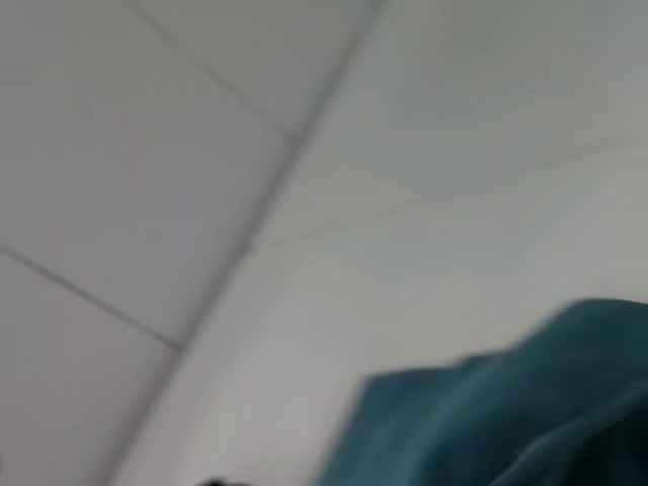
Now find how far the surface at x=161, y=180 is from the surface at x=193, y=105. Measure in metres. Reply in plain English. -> The surface at x=161, y=180 lies at a distance from the surface at x=193, y=105 of about 0.134 m.
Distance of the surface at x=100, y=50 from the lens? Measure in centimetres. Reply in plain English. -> The distance between the lens and the surface at x=100, y=50 is 89.5 cm.
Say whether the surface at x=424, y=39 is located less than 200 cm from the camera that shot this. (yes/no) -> Yes
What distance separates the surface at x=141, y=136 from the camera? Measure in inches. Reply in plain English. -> From where the picture was taken, the surface at x=141, y=136 is about 36.2 in away.
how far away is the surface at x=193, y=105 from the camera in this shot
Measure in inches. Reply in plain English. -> The z-distance from the camera to the surface at x=193, y=105 is 38.2 in.
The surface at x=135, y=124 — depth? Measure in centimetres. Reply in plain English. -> The surface at x=135, y=124 appears at a camera distance of 91.6 cm.
